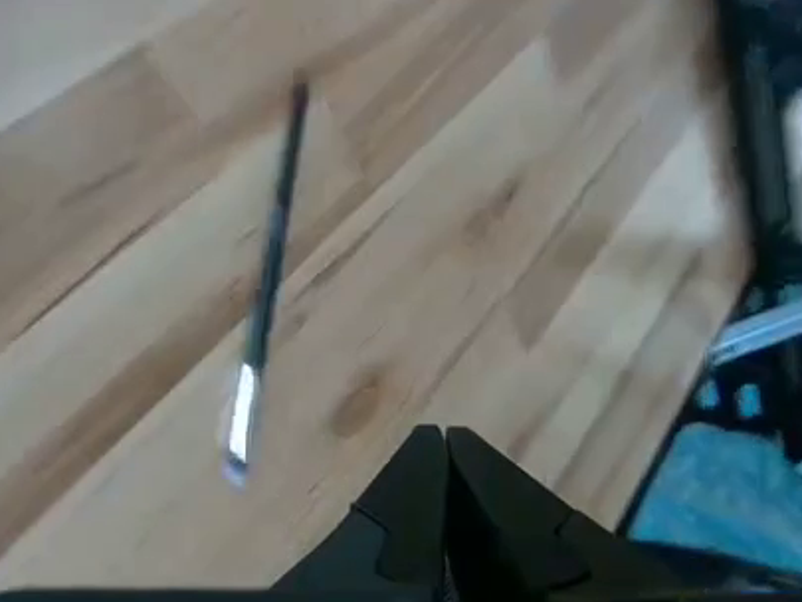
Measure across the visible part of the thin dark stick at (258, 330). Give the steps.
Actual size ≈ 14.4 cm
Endpoints: (233, 479), (301, 83)
Size in pixels = √((301 - 233)² + (479 - 83)²) = 402 px
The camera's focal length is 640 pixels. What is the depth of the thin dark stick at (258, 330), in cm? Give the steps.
Depth = focal length · actual size / size in pixels = 640 · 14.4 / 402 = 22.9 cm
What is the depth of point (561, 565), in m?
0.062
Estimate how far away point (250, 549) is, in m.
0.243
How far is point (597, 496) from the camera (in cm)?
43.2
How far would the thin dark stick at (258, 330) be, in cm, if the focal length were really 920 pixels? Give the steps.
Depth = focal length · actual size / size in pixels = 920 · 14.4 / 402 = 33.0 cm
